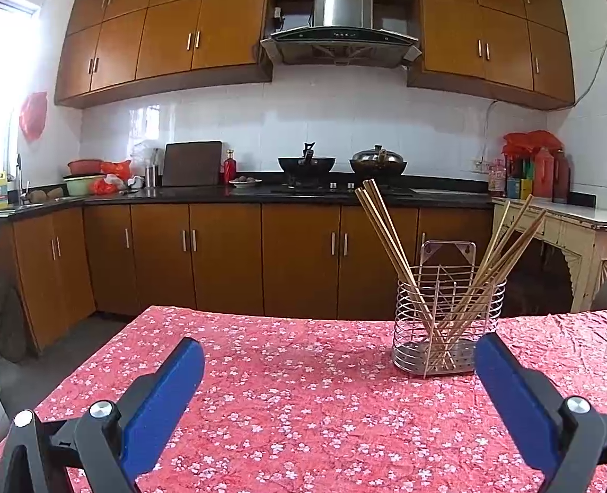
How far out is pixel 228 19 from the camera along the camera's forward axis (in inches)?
58.83

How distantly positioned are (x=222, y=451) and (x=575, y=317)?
0.68m

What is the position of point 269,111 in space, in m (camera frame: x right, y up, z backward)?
(-0.233, 0.851, -1.950)

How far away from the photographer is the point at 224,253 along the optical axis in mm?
1580

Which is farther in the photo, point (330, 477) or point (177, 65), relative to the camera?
point (177, 65)

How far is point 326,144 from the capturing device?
1964 millimetres

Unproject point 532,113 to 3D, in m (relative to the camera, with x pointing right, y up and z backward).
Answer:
(1.611, 0.969, -1.777)

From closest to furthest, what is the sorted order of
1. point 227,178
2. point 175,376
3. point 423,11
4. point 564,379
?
1. point 175,376
2. point 564,379
3. point 423,11
4. point 227,178

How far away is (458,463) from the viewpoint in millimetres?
230

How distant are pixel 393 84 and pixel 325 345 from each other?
1.89 meters

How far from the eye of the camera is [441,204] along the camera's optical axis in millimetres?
1446

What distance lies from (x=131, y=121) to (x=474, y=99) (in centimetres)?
240.7

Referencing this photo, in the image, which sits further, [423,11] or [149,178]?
[149,178]

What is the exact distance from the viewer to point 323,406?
0.33 meters

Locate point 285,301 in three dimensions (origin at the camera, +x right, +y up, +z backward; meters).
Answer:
(-0.092, -0.275, -1.620)

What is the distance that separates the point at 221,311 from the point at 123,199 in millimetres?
809

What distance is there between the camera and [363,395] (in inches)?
13.79

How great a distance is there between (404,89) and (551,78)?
98.9cm

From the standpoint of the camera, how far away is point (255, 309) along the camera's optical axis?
1.64 metres

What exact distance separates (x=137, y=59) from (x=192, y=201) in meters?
1.04

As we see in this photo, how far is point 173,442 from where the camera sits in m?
0.26

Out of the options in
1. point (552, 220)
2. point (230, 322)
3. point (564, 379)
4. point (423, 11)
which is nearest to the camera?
point (564, 379)

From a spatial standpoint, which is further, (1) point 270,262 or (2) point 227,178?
(2) point 227,178
